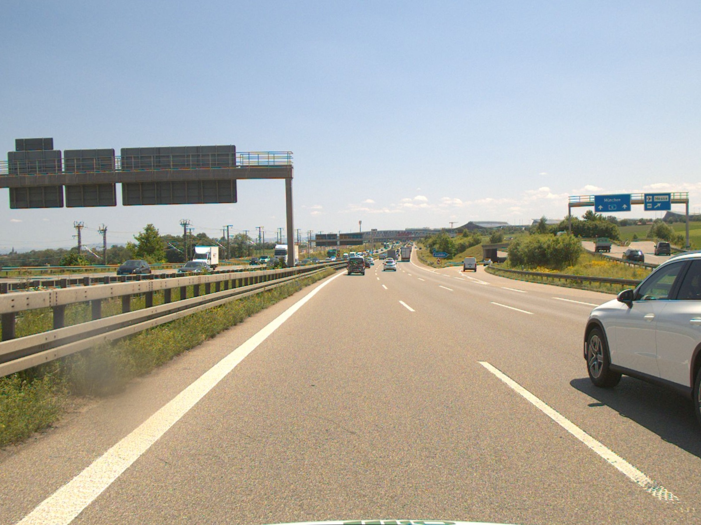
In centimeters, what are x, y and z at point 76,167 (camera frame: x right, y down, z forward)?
(-2104, -695, 5464)

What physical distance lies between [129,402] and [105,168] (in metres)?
51.6

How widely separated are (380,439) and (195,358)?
5.76 meters

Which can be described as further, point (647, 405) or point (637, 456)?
point (647, 405)

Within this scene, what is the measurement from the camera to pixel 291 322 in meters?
18.3

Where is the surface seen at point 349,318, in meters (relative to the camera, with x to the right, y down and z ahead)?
(-0.03, 1.49, 19.60)

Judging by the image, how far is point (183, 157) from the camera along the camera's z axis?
55.4m

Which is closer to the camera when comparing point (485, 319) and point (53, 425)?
point (53, 425)

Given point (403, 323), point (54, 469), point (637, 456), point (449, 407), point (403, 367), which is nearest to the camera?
point (54, 469)

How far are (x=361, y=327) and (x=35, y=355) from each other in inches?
417

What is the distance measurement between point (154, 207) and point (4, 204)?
37.3ft

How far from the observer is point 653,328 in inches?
290

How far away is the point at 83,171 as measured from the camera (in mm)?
55826

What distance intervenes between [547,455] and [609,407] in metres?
2.31

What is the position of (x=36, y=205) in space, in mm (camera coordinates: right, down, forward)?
(-24742, -4289, 56140)

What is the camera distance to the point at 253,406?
7.57m

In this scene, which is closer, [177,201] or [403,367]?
[403,367]

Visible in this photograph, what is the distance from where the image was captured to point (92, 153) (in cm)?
5559

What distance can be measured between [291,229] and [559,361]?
1711 inches

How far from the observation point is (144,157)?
5399 centimetres

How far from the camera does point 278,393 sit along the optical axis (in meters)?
8.37

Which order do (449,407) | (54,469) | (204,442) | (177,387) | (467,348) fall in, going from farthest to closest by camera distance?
(467,348)
(177,387)
(449,407)
(204,442)
(54,469)

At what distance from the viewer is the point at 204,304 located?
15.8 meters
